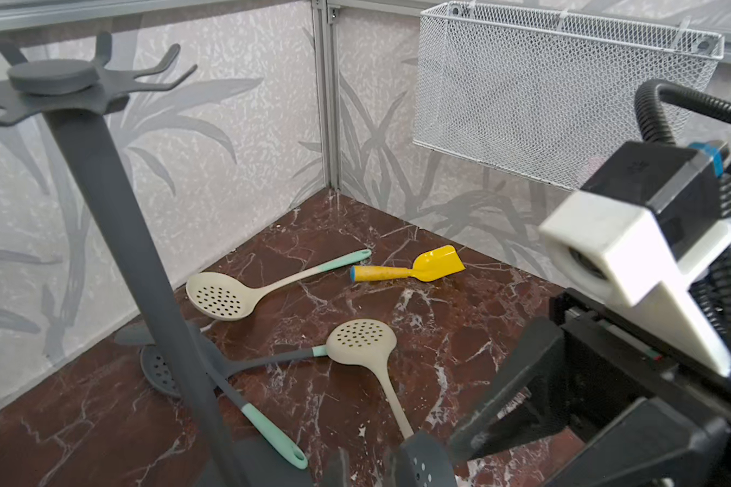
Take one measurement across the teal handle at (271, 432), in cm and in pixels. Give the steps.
Real size ~ 10.2 cm
Endpoints: (244, 405), (305, 467)
Size in pixels = sqrt((305 - 244)**2 + (467 - 405)**2) = 87 px
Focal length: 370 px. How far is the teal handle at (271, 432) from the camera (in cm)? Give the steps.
Distance from the camera = focal length * real size / size in pixels = 370 * 10.2 / 87 = 43.4 cm
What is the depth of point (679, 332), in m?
0.141
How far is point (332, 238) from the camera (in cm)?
73.3
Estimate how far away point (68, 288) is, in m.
0.516
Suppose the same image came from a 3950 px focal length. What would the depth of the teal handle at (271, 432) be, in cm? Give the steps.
Distance from the camera = focal length * real size / size in pixels = 3950 * 10.2 / 87 = 463.1 cm
